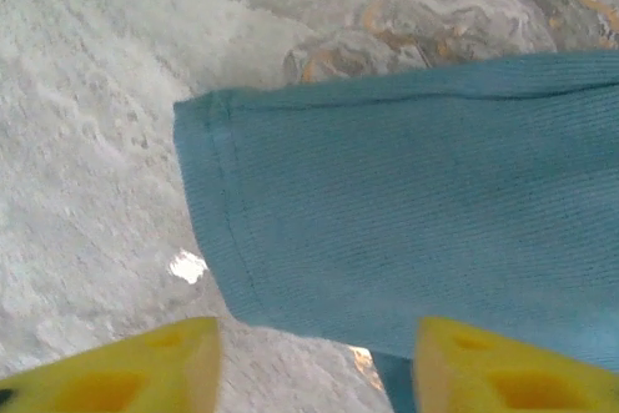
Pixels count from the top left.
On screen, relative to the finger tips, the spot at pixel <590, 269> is higher.
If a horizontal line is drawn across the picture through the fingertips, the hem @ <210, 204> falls above it.
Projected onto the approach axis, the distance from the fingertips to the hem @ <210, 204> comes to 6.5 centimeters.
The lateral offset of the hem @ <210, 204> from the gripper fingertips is 3.4 centimeters to the left.
